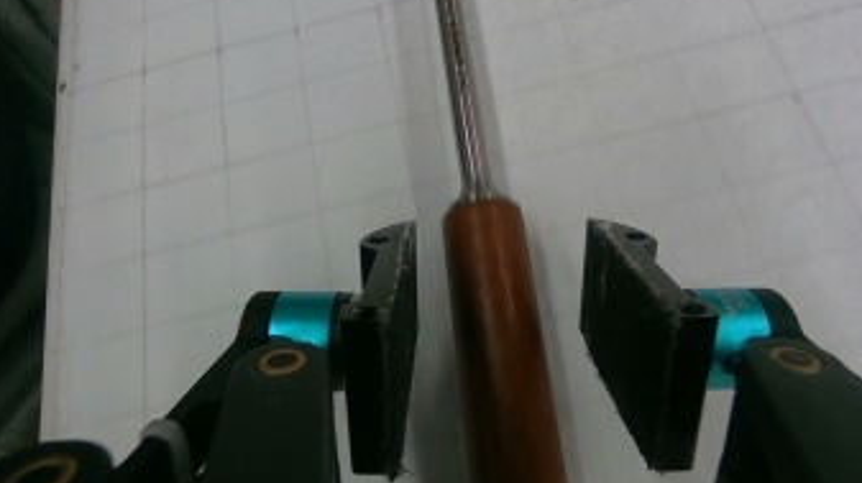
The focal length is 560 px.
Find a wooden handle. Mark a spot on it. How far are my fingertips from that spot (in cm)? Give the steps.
Where the fingertips would meet: pixel (489, 279), depth ~ 11.2 cm
Wooden handle: pixel (515, 445), depth ~ 10.1 cm
Ahead = object depth - fingertip depth = 10.1 - 11.2 = -1.1 cm
Right of the fingertips ~ 0.4 cm
Down from the fingertips ~ 3.0 cm
Total distance = sqrt(ahead**2 + right**2 + down**2) = sqrt((-1.1)**2 + 0.4**2 + 3.0**2) = 3.2 cm
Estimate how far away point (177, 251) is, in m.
0.142
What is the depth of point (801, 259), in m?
0.120
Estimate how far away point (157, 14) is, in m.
0.170
